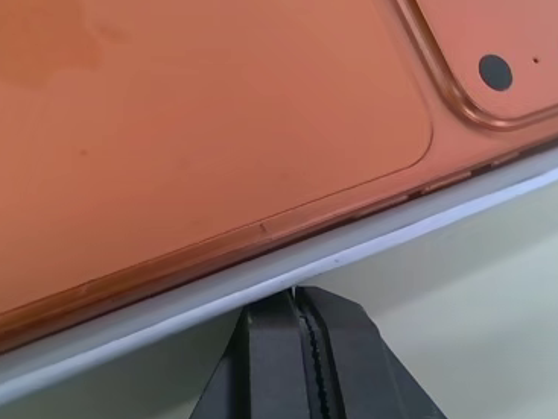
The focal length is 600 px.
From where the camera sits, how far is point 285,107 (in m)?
0.091

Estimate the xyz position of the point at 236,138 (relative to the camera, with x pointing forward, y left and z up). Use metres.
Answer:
(0.087, 0.006, 0.010)

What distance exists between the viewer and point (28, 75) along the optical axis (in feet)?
0.262

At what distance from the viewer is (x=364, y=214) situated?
0.093 m

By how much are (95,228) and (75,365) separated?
17 mm

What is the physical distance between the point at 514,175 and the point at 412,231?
0.025 m

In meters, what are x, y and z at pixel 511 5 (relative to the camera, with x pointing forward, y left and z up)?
(0.112, -0.041, 0.036)

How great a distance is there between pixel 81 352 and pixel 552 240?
0.101 metres

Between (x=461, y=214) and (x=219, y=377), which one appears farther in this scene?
(x=461, y=214)

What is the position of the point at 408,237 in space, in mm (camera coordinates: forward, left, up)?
(96, -20, -5)

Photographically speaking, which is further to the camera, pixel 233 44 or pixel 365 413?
pixel 233 44

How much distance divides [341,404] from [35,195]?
1.79 inches

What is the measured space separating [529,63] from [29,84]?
8.3 cm

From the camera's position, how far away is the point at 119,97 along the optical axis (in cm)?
8.3

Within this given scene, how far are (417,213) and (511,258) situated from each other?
0.040 metres

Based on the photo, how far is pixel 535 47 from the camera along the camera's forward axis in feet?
0.365

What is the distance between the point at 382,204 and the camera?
0.093m

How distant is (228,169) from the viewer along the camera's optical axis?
0.085 meters

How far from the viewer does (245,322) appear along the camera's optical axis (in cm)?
8.0

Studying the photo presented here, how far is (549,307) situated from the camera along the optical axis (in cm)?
12.4

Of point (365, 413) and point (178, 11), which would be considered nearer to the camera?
point (365, 413)
